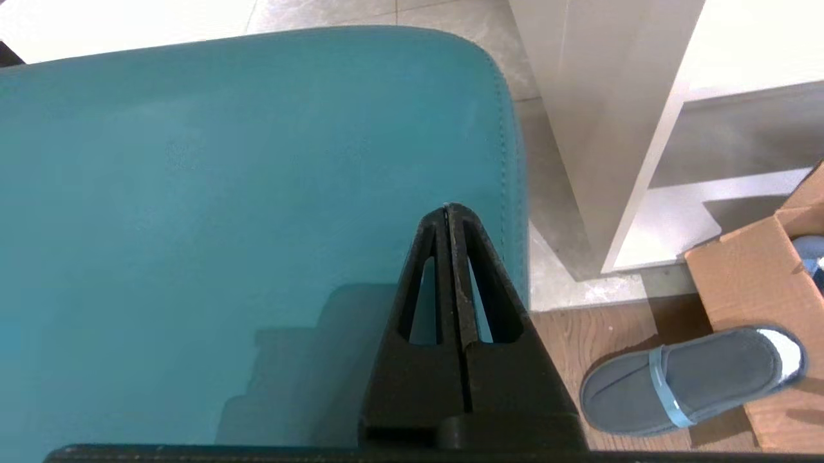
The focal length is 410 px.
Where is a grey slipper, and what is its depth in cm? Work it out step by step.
Position in the image: (692, 380)
Endpoints: (683, 342), (702, 421)
Size in the image = √((702 - 683)² + (421 - 342)²) = 81 px
Physical size ≈ 10.2 cm
Depth = focal length · physical size / size in the image = 410 · 10.2 / 81 = 51.6 cm
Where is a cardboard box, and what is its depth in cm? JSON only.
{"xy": [754, 276], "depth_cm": 55.9}
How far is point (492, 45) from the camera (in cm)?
123.9
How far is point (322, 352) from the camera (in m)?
0.153
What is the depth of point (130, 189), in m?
0.201
